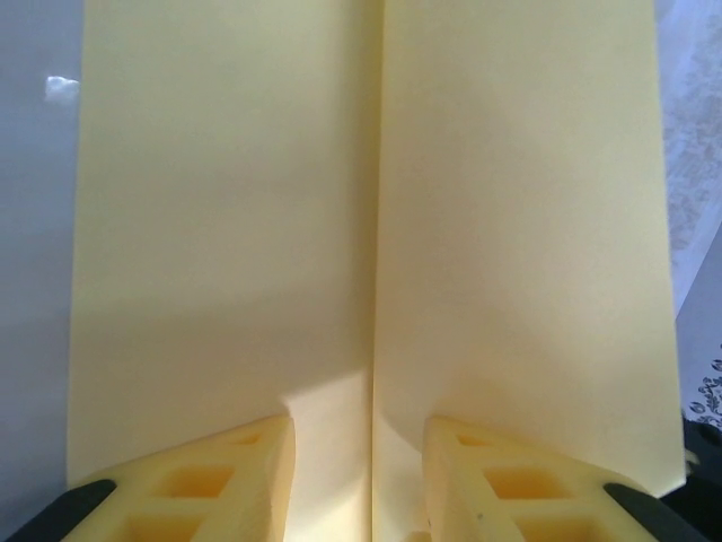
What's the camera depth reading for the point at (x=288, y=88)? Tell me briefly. 7.2 cm.
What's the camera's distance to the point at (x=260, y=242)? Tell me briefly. Its depth is about 7.7 cm.
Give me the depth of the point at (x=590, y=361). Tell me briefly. That's 8.5 cm.
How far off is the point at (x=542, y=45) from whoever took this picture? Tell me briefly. I'd estimate 8.3 cm.
